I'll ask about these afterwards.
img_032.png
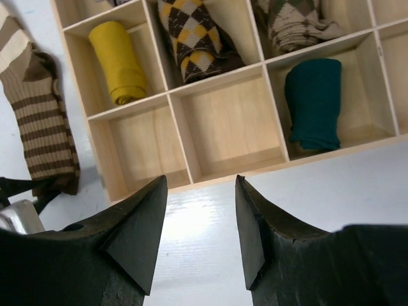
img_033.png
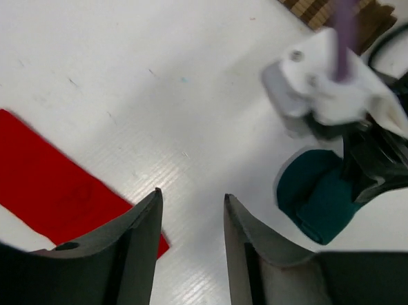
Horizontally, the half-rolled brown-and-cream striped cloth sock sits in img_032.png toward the left.
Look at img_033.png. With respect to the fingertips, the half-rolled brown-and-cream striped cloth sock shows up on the right side of the frame.
